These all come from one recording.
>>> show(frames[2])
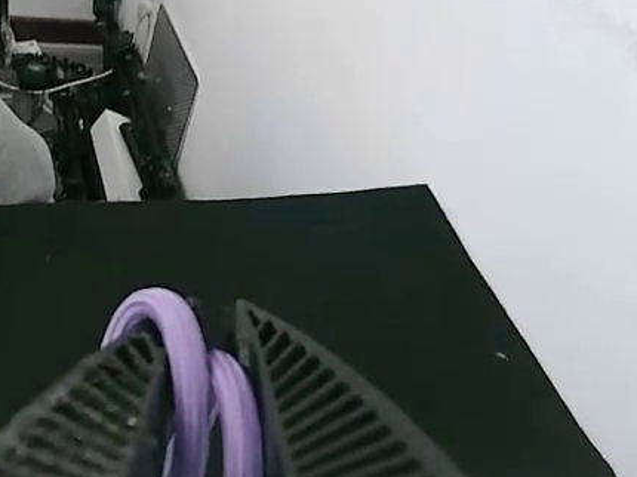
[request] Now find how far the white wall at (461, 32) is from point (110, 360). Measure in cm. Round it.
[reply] about 49 centimeters
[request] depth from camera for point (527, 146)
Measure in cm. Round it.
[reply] about 50 centimeters
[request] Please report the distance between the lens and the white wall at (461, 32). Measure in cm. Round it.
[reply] about 54 centimeters
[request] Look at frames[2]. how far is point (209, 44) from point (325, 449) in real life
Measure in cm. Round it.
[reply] about 100 centimeters
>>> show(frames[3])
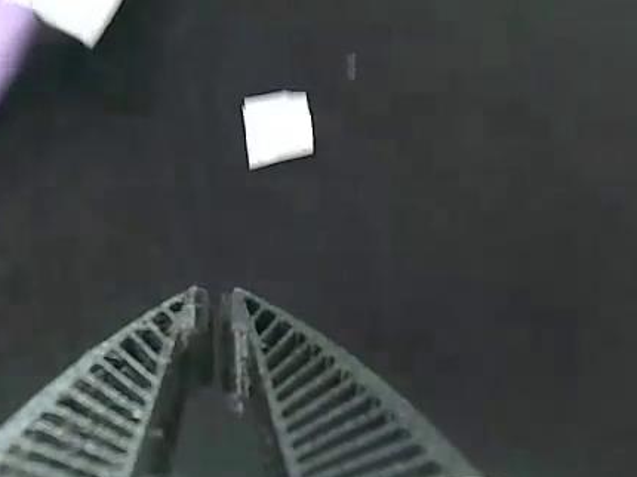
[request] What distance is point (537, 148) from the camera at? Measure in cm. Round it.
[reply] about 24 centimeters
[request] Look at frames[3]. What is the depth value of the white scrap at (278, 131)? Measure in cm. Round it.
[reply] about 22 centimeters
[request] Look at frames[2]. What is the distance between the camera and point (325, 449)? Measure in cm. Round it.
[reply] about 9 centimeters
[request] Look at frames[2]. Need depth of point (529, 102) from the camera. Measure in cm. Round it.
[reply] about 49 centimeters
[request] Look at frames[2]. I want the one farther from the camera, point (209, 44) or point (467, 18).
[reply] point (209, 44)
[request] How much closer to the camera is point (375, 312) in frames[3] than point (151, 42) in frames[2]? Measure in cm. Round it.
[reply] 105 centimeters
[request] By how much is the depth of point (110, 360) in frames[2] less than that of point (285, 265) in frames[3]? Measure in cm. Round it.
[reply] 10 centimeters
